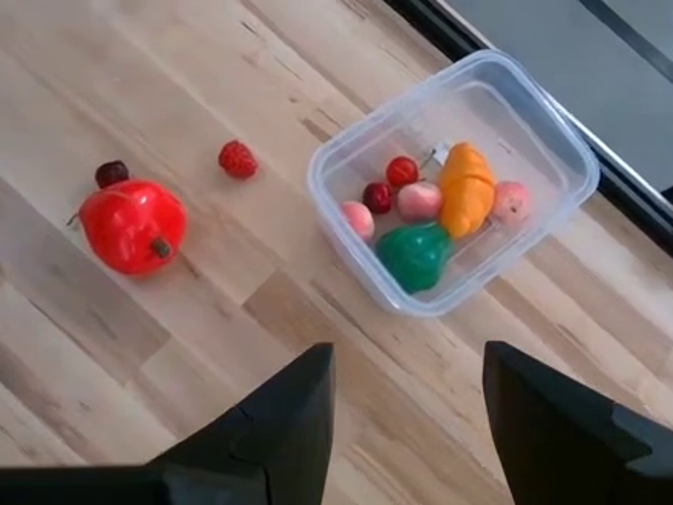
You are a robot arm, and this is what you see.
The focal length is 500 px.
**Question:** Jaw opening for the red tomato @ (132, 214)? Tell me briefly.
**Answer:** Somewhere near 0.057 metres.

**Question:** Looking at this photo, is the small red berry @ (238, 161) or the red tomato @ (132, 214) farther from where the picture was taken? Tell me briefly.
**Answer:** The small red berry, I'd say.

